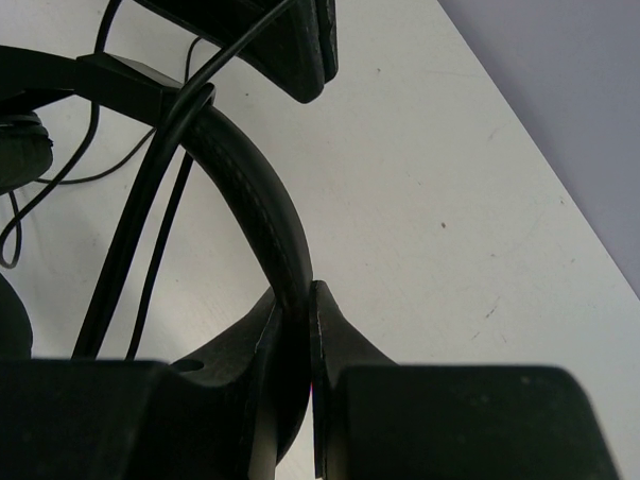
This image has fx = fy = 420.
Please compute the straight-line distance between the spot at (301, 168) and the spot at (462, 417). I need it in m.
0.419 m
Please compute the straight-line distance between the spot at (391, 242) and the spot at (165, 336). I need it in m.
0.245 m
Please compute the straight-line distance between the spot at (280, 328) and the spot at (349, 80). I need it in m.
0.443 m
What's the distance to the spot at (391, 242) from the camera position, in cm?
45.1 cm
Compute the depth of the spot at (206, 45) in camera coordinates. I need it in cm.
44.2 cm
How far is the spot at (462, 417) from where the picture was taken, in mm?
31 mm
